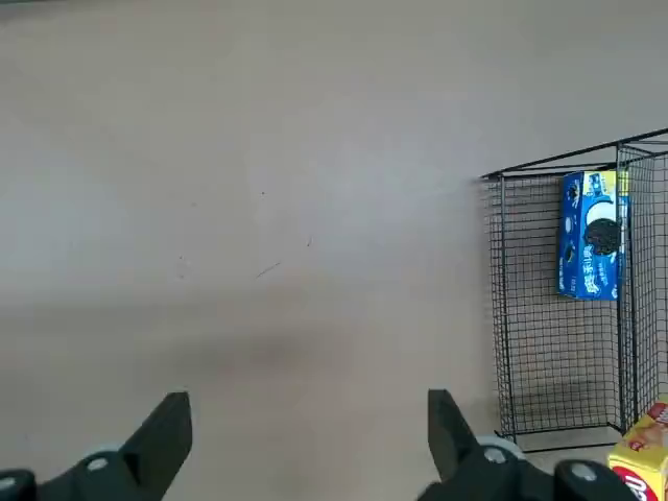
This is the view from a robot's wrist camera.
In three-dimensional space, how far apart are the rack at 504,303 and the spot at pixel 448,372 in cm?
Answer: ~13.5 centimetres
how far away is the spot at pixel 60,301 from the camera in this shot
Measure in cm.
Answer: ~60.4 centimetres
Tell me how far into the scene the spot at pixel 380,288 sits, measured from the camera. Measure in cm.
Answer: ~60.8 centimetres
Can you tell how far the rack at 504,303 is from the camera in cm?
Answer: ~61.0 centimetres
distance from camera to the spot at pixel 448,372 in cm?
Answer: ~61.5 centimetres
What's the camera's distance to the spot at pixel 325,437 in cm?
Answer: ~61.9 centimetres
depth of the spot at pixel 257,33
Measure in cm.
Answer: ~58.7 centimetres
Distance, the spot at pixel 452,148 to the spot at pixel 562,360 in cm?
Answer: ~36.4 centimetres
